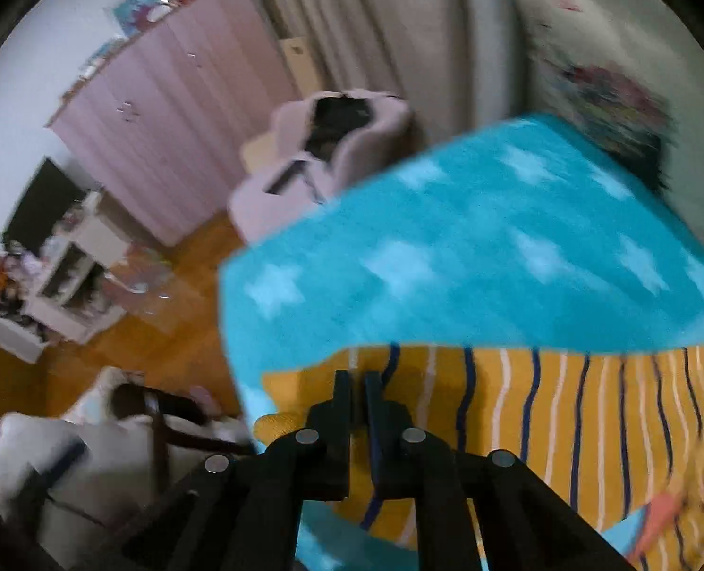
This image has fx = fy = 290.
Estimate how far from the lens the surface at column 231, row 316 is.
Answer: The depth is 9.8 inches.
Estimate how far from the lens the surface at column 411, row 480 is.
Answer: The depth is 2.4 inches.
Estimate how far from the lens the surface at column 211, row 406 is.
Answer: The depth is 38.7 inches.
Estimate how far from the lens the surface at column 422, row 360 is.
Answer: The depth is 5.7 inches.
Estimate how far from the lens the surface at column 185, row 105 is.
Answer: The depth is 40.8 inches.
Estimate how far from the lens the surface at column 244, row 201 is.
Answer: The depth is 34.7 inches.
